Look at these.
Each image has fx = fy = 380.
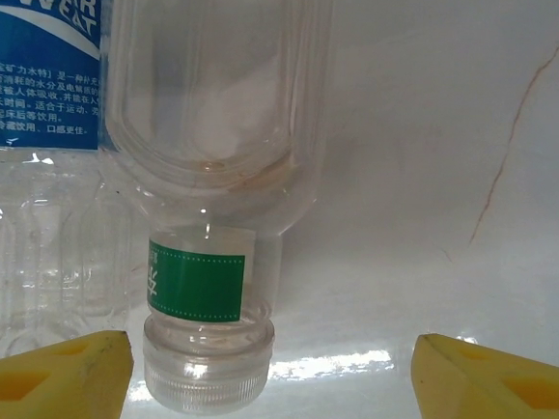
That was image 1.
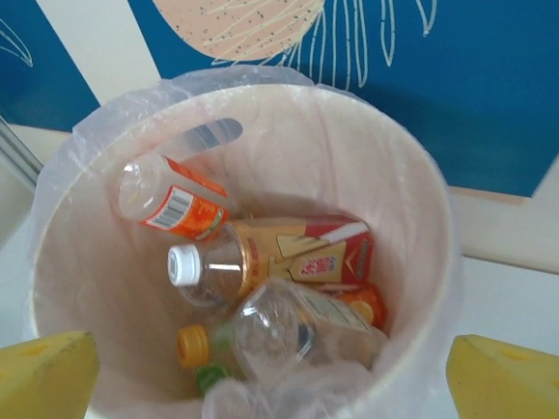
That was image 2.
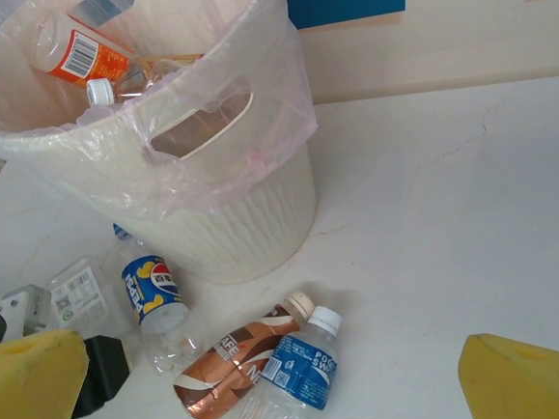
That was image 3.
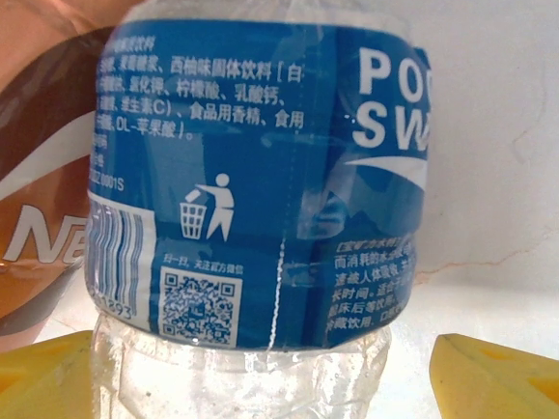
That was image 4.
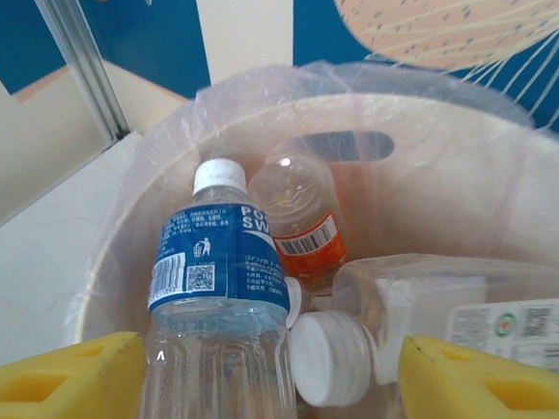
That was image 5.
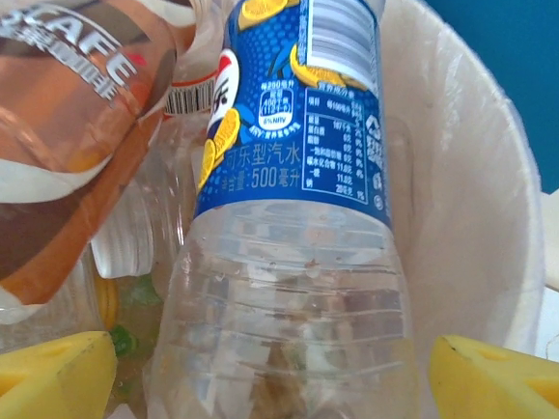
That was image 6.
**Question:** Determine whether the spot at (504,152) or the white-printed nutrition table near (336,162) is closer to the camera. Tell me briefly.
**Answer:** The white-printed nutrition table near (336,162) is the nearer one.

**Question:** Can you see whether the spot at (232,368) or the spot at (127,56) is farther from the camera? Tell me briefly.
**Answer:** The spot at (127,56) is the farther one.

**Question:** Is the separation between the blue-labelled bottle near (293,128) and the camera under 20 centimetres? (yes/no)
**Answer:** Yes.

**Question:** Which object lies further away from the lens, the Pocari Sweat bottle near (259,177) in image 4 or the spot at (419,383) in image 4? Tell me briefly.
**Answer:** The spot at (419,383) in image 4 lies farther out.

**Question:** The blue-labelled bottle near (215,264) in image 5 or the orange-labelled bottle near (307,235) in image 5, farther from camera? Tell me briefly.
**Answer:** The orange-labelled bottle, by depth.

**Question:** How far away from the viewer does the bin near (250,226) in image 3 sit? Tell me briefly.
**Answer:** Depth: 36.3 centimetres.

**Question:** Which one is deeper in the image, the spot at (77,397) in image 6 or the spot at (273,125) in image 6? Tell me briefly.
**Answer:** I think the spot at (273,125) in image 6.

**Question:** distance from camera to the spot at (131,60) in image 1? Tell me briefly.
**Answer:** Roughly 14.0 centimetres.

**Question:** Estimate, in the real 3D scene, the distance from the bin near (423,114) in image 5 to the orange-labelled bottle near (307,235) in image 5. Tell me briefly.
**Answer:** They're about 10.3 centimetres apart.

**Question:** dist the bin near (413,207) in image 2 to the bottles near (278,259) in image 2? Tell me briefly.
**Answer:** My estimate is 10.5 centimetres.

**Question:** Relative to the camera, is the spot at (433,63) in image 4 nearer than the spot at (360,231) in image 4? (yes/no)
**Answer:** No.

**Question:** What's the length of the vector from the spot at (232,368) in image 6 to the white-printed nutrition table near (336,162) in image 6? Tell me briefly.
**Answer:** ~5.6 centimetres

